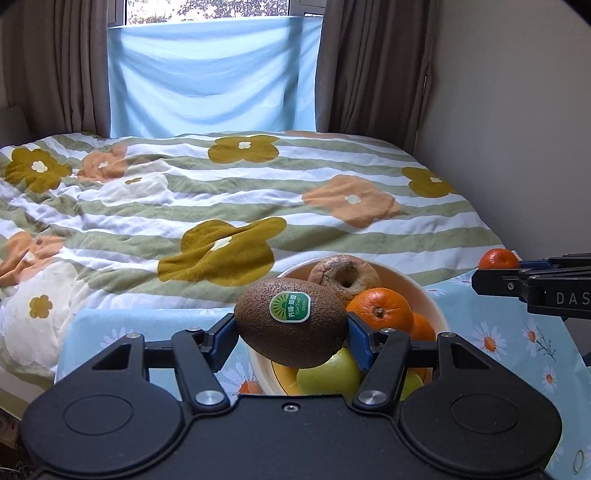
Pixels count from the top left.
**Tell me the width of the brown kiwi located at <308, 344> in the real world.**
0.057 meters

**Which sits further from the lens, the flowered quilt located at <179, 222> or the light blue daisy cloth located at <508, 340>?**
the flowered quilt

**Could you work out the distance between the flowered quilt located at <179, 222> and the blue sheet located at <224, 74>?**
0.942 meters

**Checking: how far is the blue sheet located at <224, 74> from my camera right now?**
1.129 meters

